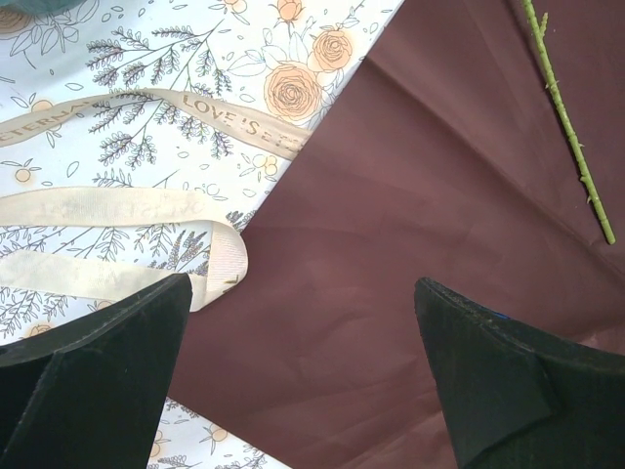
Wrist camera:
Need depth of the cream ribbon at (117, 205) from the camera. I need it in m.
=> 0.246 meters
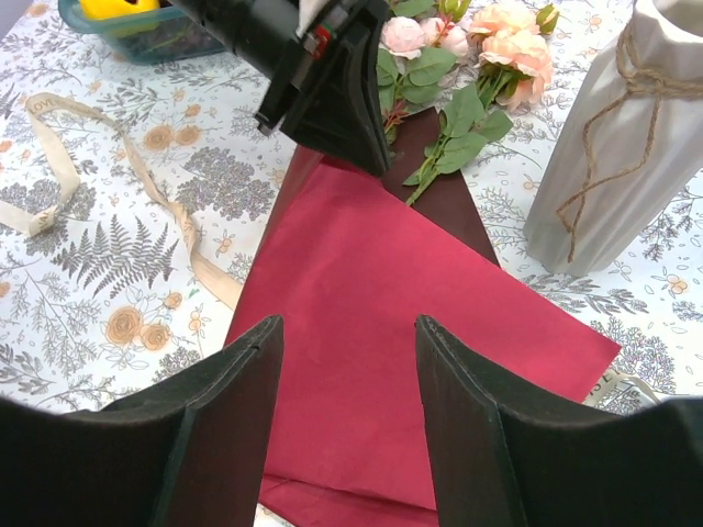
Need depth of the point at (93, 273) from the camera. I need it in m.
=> 0.472 meters
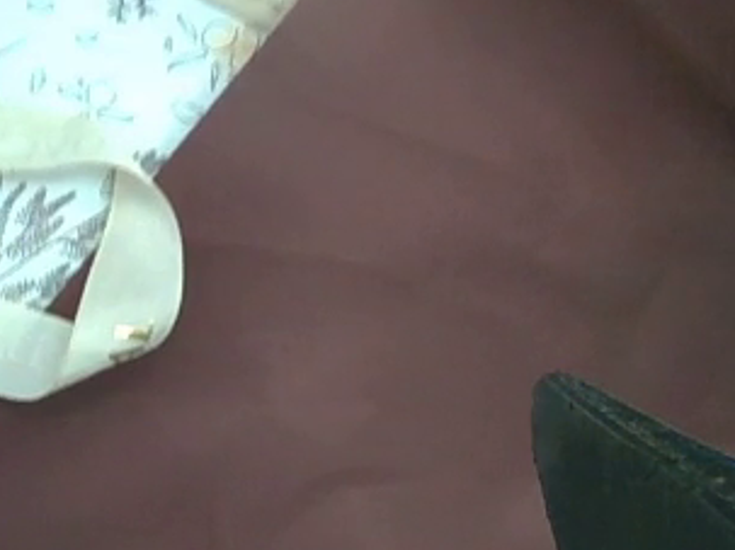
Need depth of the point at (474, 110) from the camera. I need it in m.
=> 0.281 meters
